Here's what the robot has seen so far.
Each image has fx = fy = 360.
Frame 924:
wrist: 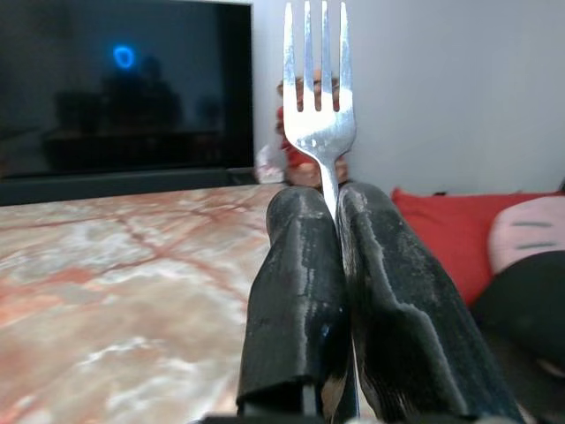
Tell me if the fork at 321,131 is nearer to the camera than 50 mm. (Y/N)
N
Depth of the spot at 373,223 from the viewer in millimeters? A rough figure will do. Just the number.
72
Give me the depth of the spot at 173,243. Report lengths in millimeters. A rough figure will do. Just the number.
566
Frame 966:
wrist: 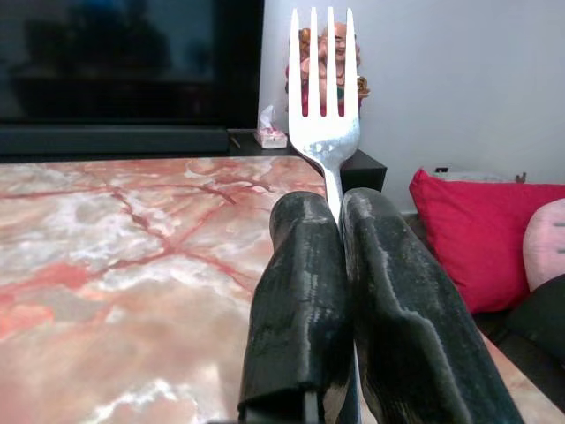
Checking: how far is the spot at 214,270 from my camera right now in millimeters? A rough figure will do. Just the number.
398
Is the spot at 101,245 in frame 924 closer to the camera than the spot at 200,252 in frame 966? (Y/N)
N
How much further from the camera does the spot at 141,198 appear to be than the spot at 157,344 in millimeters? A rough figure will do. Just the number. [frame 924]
435
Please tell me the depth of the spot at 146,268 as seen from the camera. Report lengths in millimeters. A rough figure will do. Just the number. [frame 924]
490
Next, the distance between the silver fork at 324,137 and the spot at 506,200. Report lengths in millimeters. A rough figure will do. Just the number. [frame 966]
947
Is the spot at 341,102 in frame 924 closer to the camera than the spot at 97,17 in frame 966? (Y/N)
Y
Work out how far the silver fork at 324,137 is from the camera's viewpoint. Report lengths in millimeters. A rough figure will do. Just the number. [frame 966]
119
